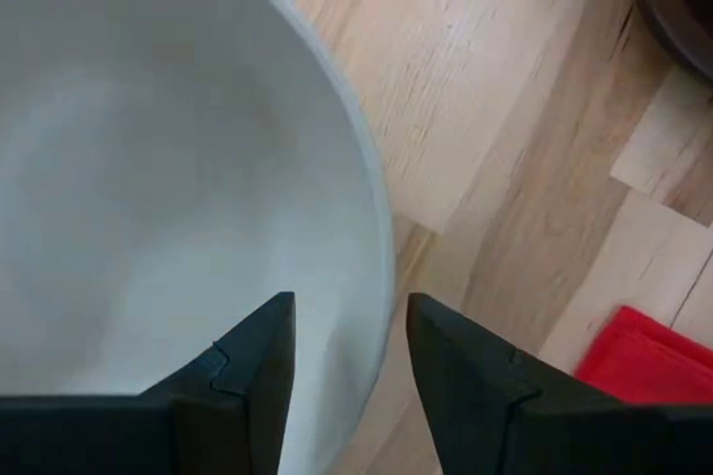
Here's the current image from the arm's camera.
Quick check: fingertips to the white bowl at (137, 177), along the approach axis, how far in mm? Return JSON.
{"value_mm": 52}
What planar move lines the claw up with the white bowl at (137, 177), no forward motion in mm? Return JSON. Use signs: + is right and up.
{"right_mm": -74, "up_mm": 25}
